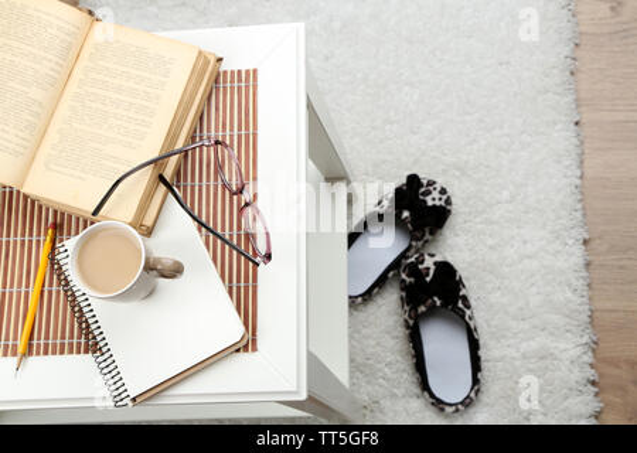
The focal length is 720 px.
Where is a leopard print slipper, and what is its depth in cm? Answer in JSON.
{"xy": [440, 331], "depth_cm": 118.9}
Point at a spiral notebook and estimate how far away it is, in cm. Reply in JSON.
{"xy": [159, 317], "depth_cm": 73.5}
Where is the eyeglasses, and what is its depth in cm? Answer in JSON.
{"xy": [230, 183], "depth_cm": 77.3}
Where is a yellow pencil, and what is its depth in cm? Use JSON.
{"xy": [36, 295], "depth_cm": 75.0}
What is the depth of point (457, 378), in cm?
117.3
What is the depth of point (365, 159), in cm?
128.9
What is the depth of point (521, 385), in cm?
118.0
